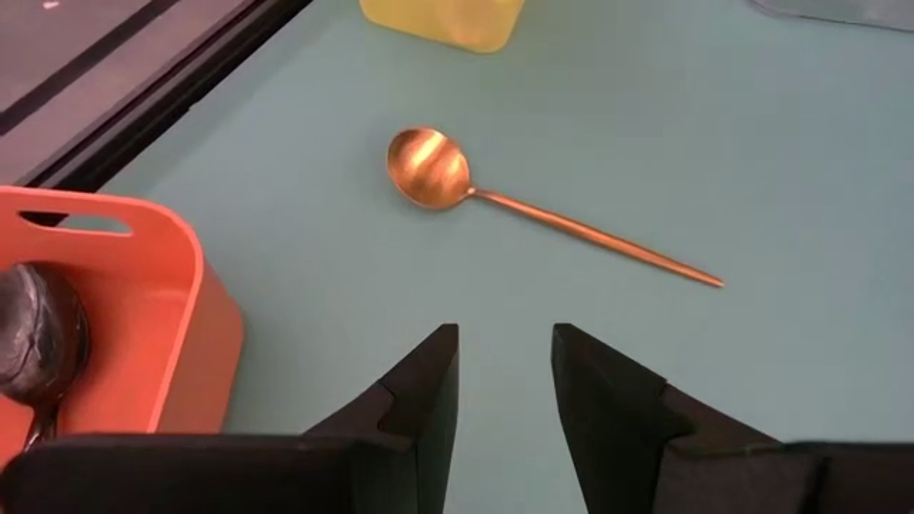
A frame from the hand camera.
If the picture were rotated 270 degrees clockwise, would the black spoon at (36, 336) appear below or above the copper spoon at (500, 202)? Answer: below
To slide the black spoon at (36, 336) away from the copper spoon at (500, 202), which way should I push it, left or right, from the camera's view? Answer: left
